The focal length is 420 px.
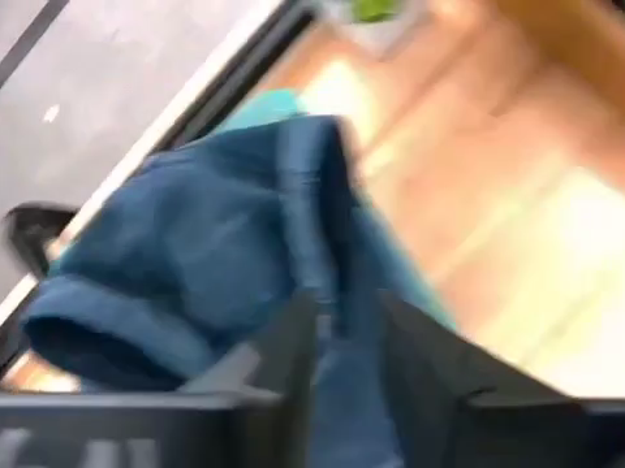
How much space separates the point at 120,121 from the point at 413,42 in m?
1.442

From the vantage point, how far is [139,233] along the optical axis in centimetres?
23.7

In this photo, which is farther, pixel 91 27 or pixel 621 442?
pixel 91 27

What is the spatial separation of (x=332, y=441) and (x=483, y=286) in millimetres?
132

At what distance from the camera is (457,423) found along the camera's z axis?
0.061 metres

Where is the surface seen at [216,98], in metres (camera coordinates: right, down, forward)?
(-0.071, -0.101, 0.314)

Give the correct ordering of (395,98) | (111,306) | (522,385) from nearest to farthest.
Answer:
(522,385), (111,306), (395,98)

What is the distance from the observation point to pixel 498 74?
0.271 metres

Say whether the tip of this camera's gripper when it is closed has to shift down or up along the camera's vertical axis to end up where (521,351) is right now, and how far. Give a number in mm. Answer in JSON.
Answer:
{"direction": "down", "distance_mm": 51}

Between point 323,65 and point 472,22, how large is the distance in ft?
0.339

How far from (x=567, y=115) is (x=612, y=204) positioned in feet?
0.199

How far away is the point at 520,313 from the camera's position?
0.253 meters

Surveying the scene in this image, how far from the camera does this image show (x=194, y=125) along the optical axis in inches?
12.42

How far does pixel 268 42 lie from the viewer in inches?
12.17

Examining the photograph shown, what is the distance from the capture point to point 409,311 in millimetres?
90

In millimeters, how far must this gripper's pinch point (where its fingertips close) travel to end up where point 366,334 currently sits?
141

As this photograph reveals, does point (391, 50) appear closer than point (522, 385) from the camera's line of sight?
No

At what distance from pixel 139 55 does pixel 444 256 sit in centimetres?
156.2

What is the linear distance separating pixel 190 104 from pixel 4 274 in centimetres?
166.0

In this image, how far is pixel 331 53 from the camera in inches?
12.02

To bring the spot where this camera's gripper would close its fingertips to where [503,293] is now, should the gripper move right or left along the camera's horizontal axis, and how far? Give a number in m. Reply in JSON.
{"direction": "right", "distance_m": 0.107}

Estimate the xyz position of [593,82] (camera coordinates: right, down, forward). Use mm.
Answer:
(171, -93, 255)

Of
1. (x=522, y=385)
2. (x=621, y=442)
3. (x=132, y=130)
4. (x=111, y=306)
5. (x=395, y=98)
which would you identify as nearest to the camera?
(x=621, y=442)

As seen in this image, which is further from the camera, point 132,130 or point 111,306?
point 132,130

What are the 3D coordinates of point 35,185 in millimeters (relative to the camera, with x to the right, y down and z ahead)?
(-1036, -183, 1567)

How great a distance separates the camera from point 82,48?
1582mm

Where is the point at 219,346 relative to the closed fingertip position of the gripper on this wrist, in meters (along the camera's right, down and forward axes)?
(-0.063, 0.044, 0.130)
